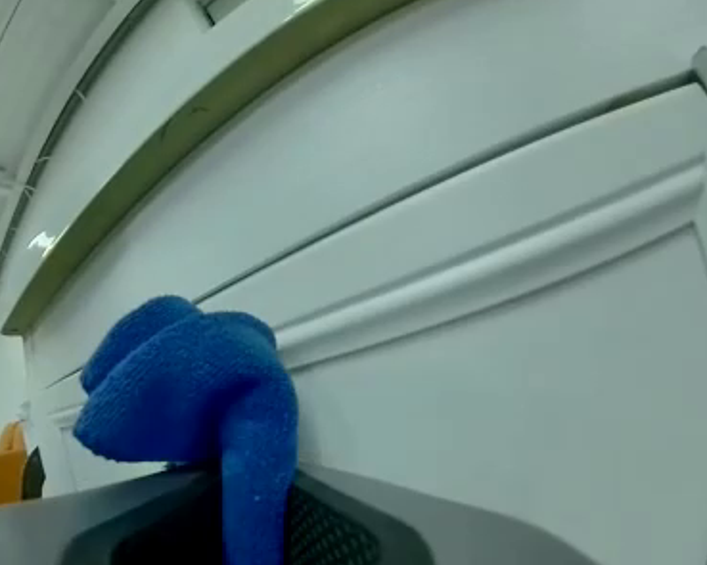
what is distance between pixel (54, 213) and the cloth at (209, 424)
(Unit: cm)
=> 24
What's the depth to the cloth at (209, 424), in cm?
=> 7
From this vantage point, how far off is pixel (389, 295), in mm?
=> 116
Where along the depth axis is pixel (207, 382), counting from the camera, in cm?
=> 7
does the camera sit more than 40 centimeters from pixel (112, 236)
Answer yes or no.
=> no
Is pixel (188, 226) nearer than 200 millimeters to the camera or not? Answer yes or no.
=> yes
